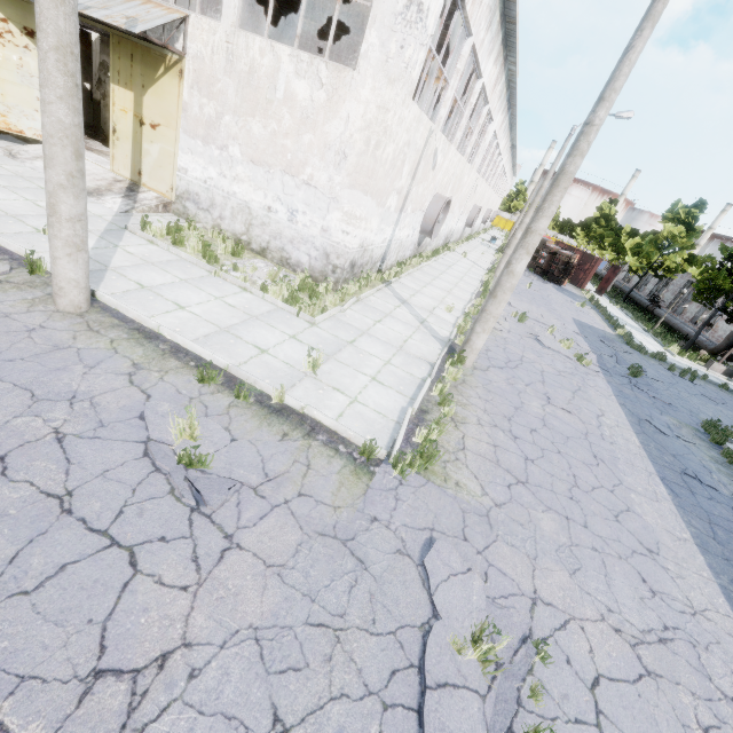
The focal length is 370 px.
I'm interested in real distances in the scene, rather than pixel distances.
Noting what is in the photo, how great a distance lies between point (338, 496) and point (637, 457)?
790 centimetres

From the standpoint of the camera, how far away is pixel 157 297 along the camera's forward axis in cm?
749

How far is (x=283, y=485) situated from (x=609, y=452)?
7.69 meters

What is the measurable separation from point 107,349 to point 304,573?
4519 millimetres

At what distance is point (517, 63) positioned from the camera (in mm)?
18109

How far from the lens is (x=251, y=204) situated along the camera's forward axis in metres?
11.3

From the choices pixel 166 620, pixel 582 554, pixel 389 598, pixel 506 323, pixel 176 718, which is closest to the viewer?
pixel 176 718

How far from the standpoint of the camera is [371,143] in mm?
9469

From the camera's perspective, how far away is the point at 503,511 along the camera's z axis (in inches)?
221

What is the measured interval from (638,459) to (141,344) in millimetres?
10773

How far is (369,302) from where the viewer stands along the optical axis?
456 inches

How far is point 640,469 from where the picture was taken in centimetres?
830

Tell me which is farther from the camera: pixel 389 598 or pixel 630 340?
pixel 630 340

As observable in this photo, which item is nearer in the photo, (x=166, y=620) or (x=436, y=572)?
(x=166, y=620)

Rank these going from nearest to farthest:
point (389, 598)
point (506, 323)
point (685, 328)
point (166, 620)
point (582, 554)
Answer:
point (166, 620) → point (389, 598) → point (582, 554) → point (506, 323) → point (685, 328)

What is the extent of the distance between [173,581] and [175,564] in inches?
6.3

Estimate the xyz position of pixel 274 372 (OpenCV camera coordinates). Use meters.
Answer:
(-1.67, 0.11, 6.64)

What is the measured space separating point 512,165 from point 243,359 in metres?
59.4

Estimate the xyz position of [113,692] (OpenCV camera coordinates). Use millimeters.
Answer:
(-1818, 2346, 2639)

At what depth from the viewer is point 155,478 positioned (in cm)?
414

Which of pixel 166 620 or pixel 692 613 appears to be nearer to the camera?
pixel 166 620

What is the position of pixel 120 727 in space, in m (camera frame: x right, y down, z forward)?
(-1.68, 2.47, 2.51)

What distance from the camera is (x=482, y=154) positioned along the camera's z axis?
24234mm
